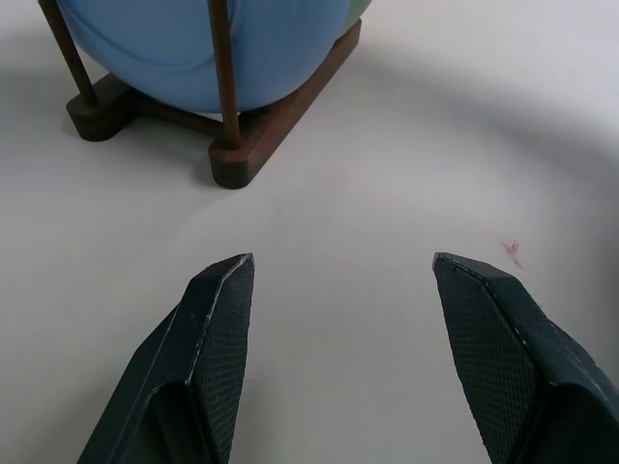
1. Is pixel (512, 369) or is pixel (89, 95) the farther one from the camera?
pixel (89, 95)
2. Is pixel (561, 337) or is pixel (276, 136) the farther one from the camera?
pixel (276, 136)
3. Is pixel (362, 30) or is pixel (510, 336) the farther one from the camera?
pixel (362, 30)
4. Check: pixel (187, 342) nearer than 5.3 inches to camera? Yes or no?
Yes.
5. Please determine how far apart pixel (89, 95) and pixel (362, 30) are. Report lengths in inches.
9.9
